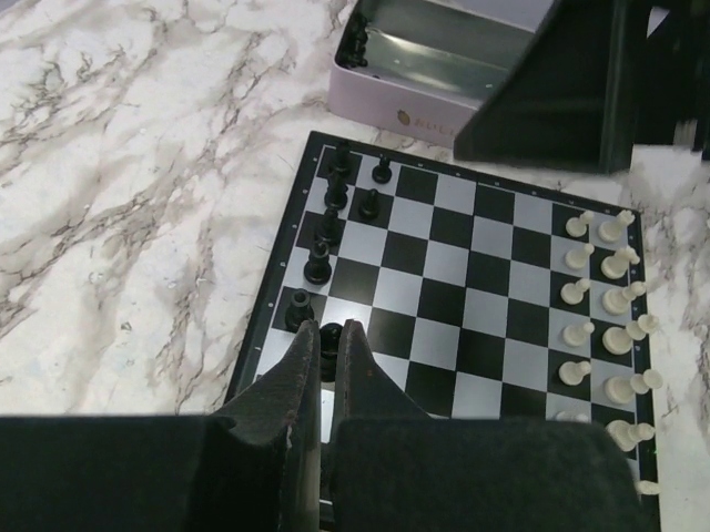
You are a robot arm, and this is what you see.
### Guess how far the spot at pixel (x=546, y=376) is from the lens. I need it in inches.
12.9 inches

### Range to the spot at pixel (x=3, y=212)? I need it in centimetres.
35.1 centimetres

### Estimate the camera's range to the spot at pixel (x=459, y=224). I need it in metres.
0.373 metres

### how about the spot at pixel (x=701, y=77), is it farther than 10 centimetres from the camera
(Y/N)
Y

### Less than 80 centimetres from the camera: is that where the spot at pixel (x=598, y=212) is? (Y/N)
Y

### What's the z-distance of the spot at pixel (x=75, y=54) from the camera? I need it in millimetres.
422 millimetres

